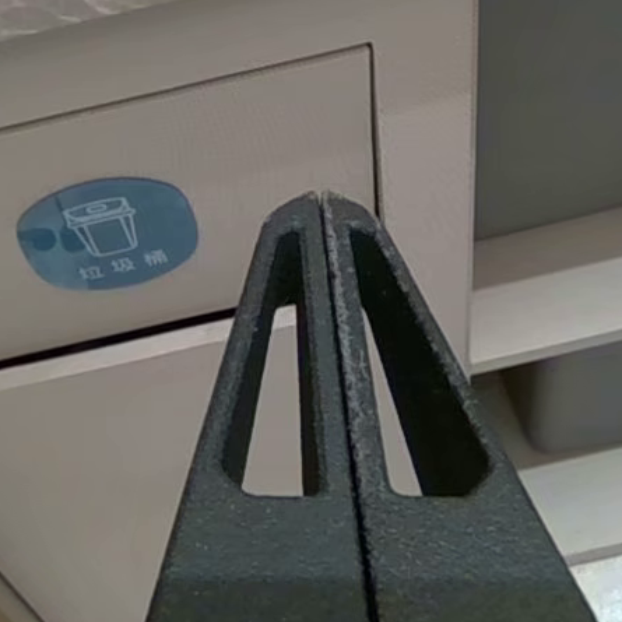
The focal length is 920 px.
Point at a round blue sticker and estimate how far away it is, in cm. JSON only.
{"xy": [106, 232], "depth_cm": 52.5}
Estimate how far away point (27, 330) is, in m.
0.586
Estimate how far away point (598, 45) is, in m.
0.620
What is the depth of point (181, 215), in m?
0.527
